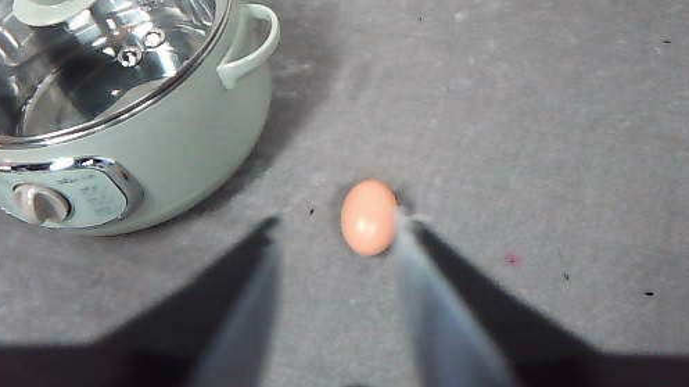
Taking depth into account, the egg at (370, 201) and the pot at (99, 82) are 27.6 cm apart.
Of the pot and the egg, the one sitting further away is the pot.
